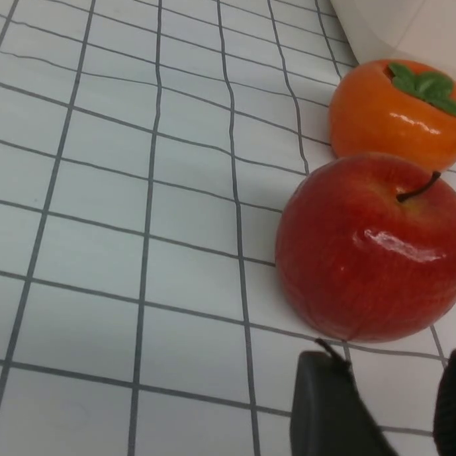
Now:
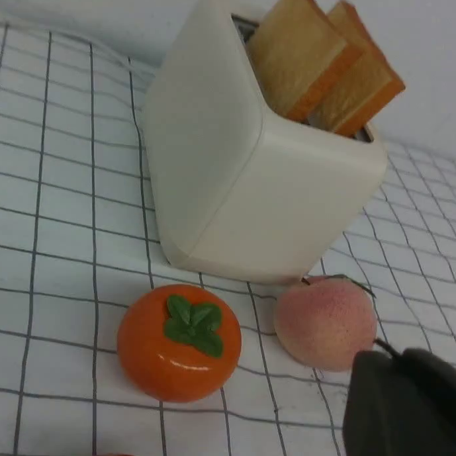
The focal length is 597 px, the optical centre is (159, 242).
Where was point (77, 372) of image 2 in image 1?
[285, 149]
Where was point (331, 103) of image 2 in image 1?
out of view
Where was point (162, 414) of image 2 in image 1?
hidden
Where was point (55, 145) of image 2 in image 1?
out of view
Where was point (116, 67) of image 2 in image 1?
out of view
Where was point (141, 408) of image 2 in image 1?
hidden
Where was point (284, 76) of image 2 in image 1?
out of view
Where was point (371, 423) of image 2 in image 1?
on the gripper
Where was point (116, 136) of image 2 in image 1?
out of view
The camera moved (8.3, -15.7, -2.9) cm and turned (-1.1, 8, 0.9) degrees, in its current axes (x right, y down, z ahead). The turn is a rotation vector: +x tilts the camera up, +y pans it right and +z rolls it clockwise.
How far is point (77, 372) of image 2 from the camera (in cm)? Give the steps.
Same point in image 1: (285, 149)
Lens distortion: small
Without the rotation = (285, 149) rotated by (1.1, -8, -0.9) degrees = (199, 138)
Disparity in y = 138 - 372 = -234 px
Pixels from centre = 138 - 242 = -104 px
Depth = (focal length * move down - pixels from centre * move ahead) / disparity = (597 * (-15.7) - (-104) * (-2.9)) / (-234) = (-9372.9 - 301.6) / (-234) = -9674.5 / (-234) = 41.3 cm
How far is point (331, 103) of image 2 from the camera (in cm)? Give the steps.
Same point in image 1: out of view, so can't triangulate
Estimated depth ≈ 44.4 cm
